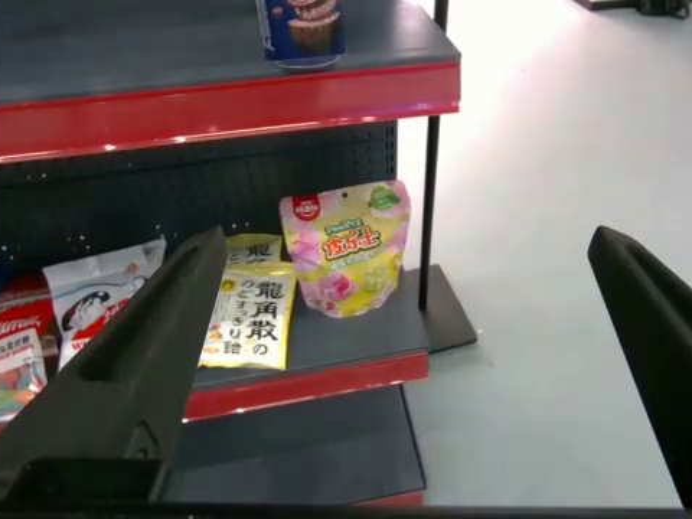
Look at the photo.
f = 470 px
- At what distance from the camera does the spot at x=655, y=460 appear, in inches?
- 42.1 inches
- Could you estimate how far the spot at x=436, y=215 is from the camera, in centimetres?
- 166.6 centimetres
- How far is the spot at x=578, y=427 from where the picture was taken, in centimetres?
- 113.2 centimetres
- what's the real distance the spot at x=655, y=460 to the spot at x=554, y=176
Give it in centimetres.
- 108.3 centimetres
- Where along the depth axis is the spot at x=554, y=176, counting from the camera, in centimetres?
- 180.5 centimetres
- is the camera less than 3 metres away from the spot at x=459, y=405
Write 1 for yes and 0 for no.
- 1
